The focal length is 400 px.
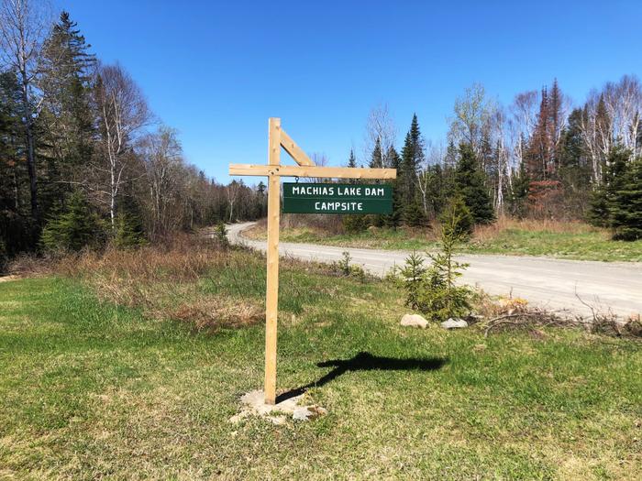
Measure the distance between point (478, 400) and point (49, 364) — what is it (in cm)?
491

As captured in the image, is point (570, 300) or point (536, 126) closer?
point (570, 300)

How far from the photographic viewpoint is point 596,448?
2969 mm

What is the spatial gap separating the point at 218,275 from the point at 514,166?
40081 mm

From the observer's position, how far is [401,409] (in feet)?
12.0

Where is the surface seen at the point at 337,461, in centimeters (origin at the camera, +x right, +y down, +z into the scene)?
(12, 160, 288)

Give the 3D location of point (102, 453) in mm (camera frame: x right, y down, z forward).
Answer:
(-1622, 1578, 2938)

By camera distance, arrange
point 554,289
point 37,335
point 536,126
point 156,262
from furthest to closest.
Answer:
point 536,126, point 156,262, point 554,289, point 37,335

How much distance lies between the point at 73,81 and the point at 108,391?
28798mm

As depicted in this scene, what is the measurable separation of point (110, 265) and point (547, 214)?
2917cm

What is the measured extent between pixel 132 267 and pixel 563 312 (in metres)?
10.6

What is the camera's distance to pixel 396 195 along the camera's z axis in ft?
112

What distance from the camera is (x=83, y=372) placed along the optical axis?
15.0ft

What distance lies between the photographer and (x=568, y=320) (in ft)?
21.6

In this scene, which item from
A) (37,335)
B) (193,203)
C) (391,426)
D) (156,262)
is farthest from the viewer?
(193,203)

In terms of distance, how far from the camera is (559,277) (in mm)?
11258

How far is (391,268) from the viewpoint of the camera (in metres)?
13.9

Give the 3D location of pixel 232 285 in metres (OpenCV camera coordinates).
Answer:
(-2.13, 1.08, 9.53)

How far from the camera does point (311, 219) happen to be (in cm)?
3988

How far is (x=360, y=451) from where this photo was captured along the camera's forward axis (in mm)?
2998

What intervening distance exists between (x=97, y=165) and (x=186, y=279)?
2036 centimetres

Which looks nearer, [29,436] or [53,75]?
[29,436]

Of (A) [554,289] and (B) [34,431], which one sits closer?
(B) [34,431]
